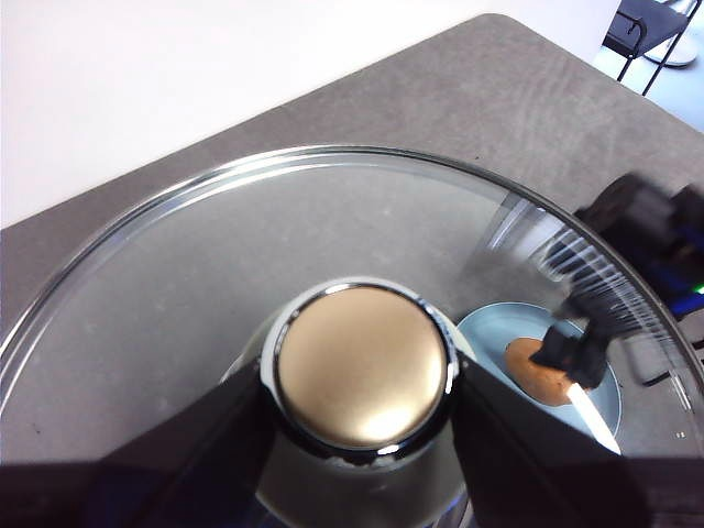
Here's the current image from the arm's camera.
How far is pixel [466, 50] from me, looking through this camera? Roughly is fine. Pixel [466, 50] appears at a camera distance of 101 centimeters.
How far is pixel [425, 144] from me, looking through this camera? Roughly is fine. Pixel [425, 144] appears at a camera distance of 83 centimeters.
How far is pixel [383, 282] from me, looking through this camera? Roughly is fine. Pixel [383, 282] appears at a camera distance of 11 centimeters.
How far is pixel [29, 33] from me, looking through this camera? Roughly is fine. Pixel [29, 33] appears at a camera distance of 55 centimeters.
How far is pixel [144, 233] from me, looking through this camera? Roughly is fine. Pixel [144, 233] appears at a camera distance of 19 centimeters.
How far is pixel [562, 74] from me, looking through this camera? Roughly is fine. Pixel [562, 74] appears at a camera distance of 97 centimeters.
